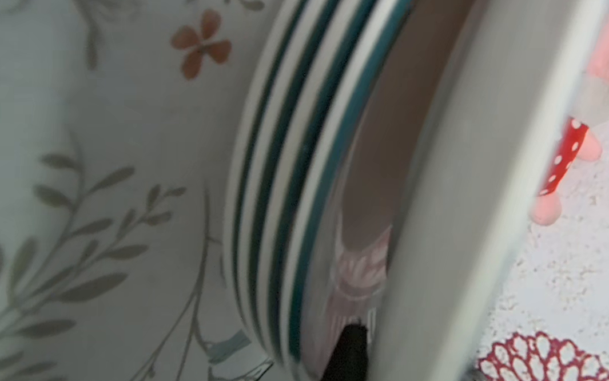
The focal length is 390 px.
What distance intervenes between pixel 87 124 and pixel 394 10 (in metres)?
0.053

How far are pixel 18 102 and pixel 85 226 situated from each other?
26mm

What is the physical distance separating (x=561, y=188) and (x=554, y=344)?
0.497 feet

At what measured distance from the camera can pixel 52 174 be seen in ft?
0.241

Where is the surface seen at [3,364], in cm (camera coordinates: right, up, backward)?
(-5.1, -2.7, -8.7)

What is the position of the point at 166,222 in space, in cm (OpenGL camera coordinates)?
(-2.9, -0.6, -9.6)

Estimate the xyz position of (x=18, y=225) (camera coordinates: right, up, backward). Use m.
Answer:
(-0.043, -0.004, -0.074)

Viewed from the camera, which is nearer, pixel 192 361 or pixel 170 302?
pixel 170 302

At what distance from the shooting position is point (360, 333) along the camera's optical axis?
3.72 inches

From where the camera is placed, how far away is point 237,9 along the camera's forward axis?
0.079 meters

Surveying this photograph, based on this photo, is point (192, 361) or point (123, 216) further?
point (192, 361)

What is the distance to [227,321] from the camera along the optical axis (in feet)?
0.449

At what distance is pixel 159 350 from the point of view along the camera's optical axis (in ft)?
0.390

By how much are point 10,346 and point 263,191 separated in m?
0.052

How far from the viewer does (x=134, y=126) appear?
0.078m

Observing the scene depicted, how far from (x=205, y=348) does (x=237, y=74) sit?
0.275 feet

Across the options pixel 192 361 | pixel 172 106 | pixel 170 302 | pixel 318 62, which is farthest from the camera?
pixel 192 361

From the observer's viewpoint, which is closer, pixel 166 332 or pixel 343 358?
pixel 343 358

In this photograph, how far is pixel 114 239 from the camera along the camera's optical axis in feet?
0.291

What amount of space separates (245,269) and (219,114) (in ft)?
0.105

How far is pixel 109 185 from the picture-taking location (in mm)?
81

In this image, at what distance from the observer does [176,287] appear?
11.0cm

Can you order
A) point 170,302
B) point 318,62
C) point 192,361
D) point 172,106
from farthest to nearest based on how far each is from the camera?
point 192,361 > point 170,302 > point 172,106 > point 318,62
